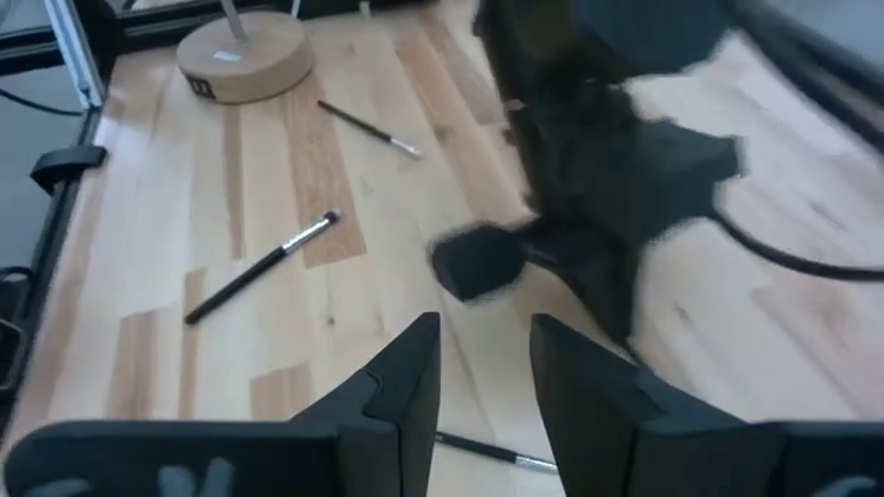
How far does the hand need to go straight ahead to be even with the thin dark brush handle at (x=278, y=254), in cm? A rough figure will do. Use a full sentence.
The forward offset of the thin dark brush handle at (x=278, y=254) from the gripper's fingertips along the approach axis is 22 cm.
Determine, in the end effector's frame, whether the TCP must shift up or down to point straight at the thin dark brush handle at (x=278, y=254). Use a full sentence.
To aim directly at the thin dark brush handle at (x=278, y=254), the end effector must shift, in its own frame, down.
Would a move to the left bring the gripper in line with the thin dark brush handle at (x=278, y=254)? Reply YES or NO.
YES
